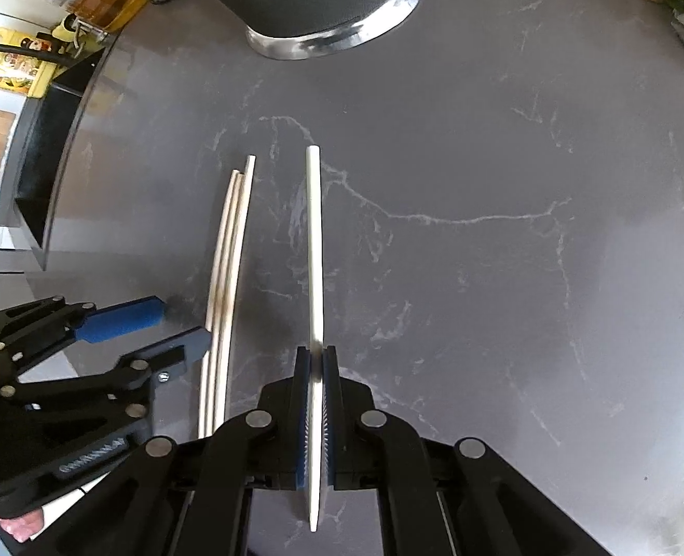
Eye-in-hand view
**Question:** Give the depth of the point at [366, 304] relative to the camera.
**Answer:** 13.1 cm.

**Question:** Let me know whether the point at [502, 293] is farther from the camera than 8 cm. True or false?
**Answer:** True.

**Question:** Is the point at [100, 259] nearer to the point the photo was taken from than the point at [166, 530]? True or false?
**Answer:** False.

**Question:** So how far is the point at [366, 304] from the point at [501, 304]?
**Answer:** 5.5 cm.

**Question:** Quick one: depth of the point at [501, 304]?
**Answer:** 11.1 cm.

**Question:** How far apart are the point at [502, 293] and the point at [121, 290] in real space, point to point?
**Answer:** 24.2 cm.

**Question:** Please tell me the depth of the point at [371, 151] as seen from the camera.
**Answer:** 13.0 cm.

